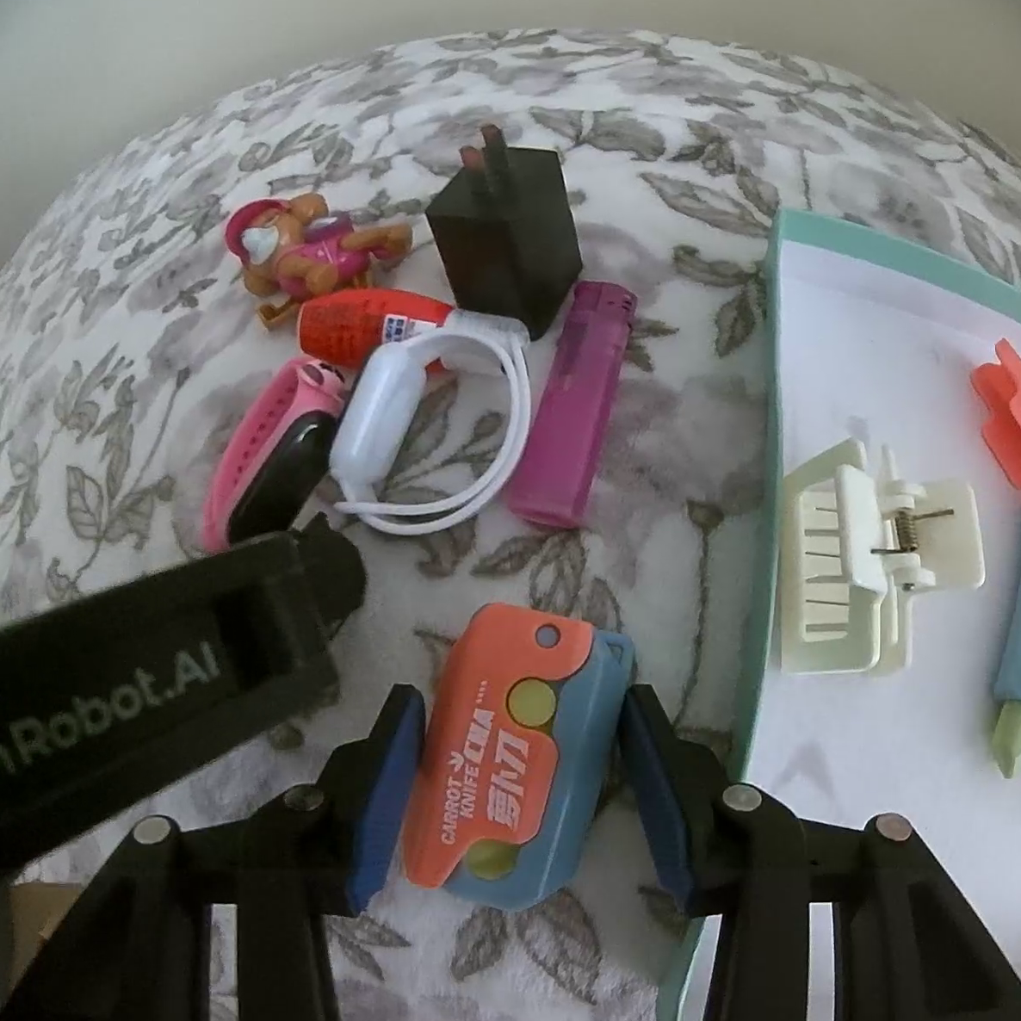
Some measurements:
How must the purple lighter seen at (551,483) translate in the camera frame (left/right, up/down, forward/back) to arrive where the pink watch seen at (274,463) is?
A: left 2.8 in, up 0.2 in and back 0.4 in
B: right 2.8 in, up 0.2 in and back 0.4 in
A
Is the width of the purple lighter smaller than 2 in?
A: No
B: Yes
B
